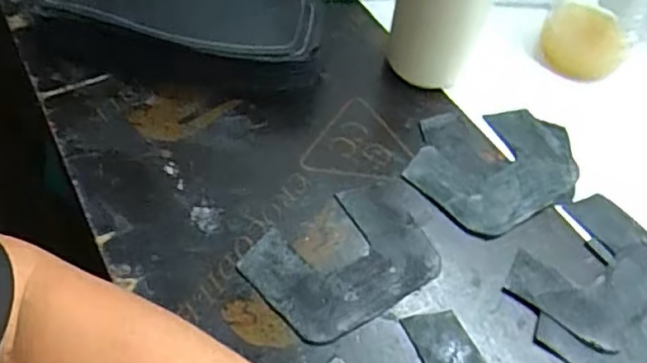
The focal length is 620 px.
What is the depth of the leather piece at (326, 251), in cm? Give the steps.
Endpoints: (265, 301), (427, 210)
True size ~ 11.2 cm
Size in pixels = sqrt((427 - 265)**2 + (301 - 210)**2) = 186 px
Distance = focal length * true size / size in pixels = 620 * 11.2 / 186 = 37.3 cm
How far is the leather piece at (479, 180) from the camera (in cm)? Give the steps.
Endpoints: (400, 174), (578, 174)
True size ~ 12.1 cm
Size in pixels = 578 - 400 = 178 px
Distance = focal length * true size / size in pixels = 620 * 12.1 / 178 = 42.1 cm
